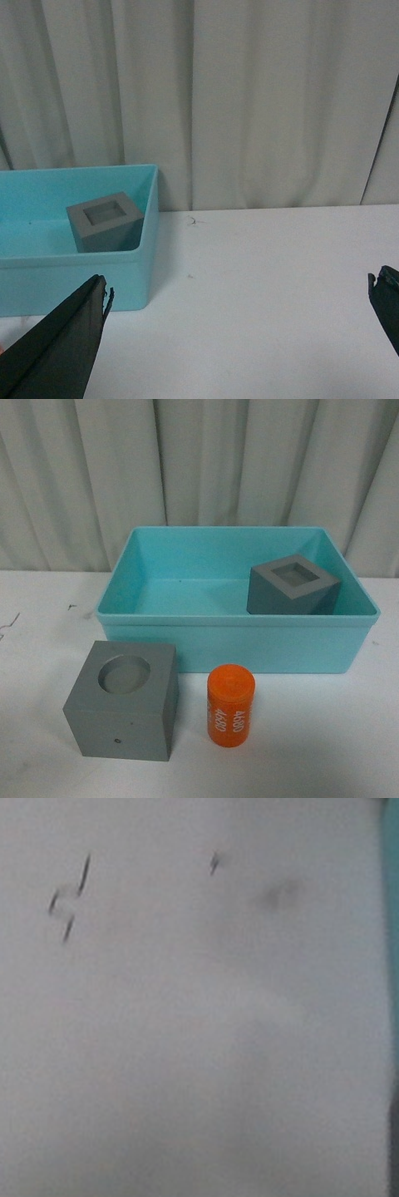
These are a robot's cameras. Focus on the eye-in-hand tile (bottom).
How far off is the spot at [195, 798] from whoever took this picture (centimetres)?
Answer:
54.0 centimetres
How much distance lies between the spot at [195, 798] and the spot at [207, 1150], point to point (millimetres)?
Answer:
267 millimetres
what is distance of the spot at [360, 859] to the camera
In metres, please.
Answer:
0.525 metres
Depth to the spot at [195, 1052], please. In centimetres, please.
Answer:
40.9 centimetres
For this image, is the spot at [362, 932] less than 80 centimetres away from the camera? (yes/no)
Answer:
Yes
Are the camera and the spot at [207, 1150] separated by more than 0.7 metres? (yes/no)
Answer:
No
